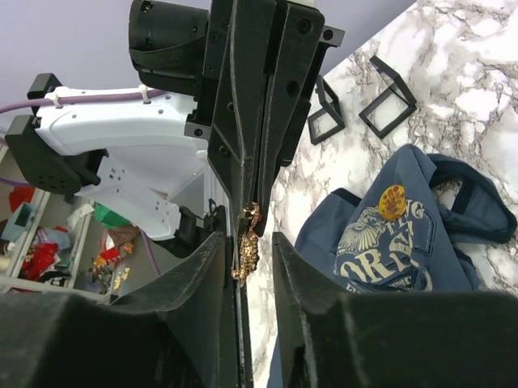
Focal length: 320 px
> Would the part of the garment near 369,254 survive a crop that discards the right half of the image?
[A] no [B] yes
A
> If you had to point to where the garment near 369,254 isn't, would you point right or left of centre?
[A] left [B] right
A
